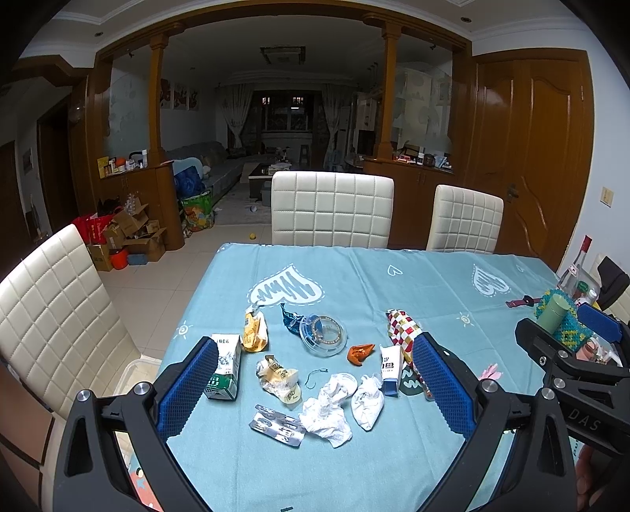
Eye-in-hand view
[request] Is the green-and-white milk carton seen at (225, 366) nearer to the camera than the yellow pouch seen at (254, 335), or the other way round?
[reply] the green-and-white milk carton
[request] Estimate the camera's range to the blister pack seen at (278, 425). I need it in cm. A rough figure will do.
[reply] ~28cm
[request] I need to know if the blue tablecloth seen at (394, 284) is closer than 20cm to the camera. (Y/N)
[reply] N
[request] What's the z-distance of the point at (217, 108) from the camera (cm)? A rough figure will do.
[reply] ~464cm
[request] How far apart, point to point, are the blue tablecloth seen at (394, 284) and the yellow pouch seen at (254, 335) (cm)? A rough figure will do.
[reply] ~36cm
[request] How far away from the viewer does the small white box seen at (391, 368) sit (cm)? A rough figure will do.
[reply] ~34cm
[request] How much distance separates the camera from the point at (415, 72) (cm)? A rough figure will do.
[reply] ~169cm
